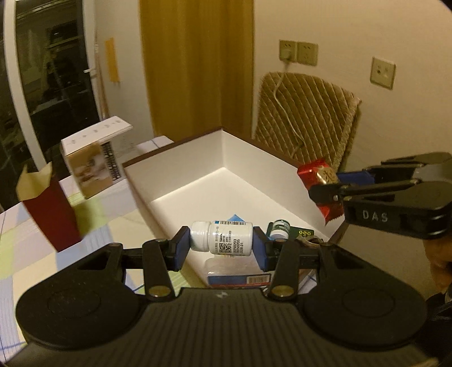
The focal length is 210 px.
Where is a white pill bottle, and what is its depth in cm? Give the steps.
Position in the image: (220, 237)
Endpoints: (190, 236), (252, 239)
Apparent size = sqrt((252 - 190)^2 + (239 - 236)^2) = 62 px
True size: about 4.1 cm
Distance from the camera = focal length * true size / apparent size = 210 * 4.1 / 62 = 13.9 cm
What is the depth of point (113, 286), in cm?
5.7
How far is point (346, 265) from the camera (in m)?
0.077
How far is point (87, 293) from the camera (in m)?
0.050
